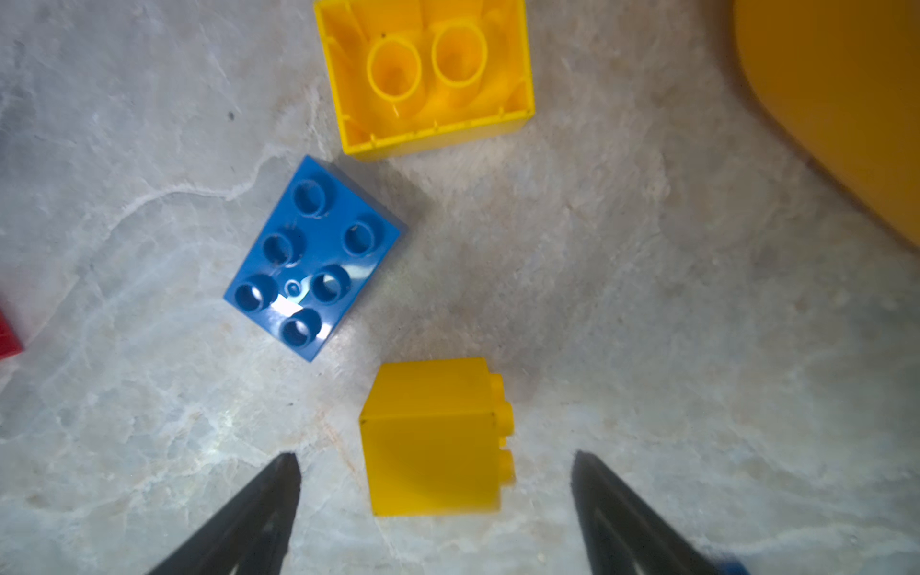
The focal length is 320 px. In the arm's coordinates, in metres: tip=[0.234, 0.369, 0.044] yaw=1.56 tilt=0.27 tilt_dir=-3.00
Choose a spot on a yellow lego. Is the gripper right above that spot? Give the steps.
Yellow lego: at (436, 416)
Going straight down, the gripper lands at: (433, 471)
Offset right in the image ≈ 0.001 m
Offset up in the image ≈ 0.019 m
Image right, in the arm's axes = (cos(yaw), sin(yaw)) = (cos(1.56), sin(1.56)) = (0.011, 1.000)
Image up, in the arm's axes = (-sin(yaw), cos(yaw)) = (-1.000, 0.011)
Move = offset right · image right + offset up · image up = 0.001 · (0.011, 1.000) + 0.019 · (-1.000, 0.011) = (-0.019, 0.001) m
Goal = tip + move = (0.234, 0.369) + (-0.019, 0.001) = (0.215, 0.370) m
Distance to move = √((-0.019)² + 0.001²) = 0.019 m
Lined up (within 0.02 m)? 0.019 < 0.02, so yes
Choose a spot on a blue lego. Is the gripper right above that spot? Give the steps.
Blue lego: at (327, 238)
Going straight down, the gripper lands at: (433, 471)
Offset right in the image ≈ -0.030 m
Offset up in the image ≈ 0.064 m
Image right, in the arm's axes = (cos(yaw), sin(yaw)) = (cos(1.56), sin(1.56)) = (0.011, 1.000)
Image up, in the arm's axes = (-sin(yaw), cos(yaw)) = (-1.000, 0.011)
Move = offset right · image right + offset up · image up = -0.030 · (0.011, 1.000) + 0.064 · (-1.000, 0.011) = (-0.064, -0.029) m
Goal = tip + move = (0.234, 0.369) + (-0.064, -0.029) = (0.170, 0.340) m
Distance to move = √((-0.064)² + (-0.029)²) = 0.070 m
Lined up (within 0.02 m)? 0.070 ≥ 0.02, so no
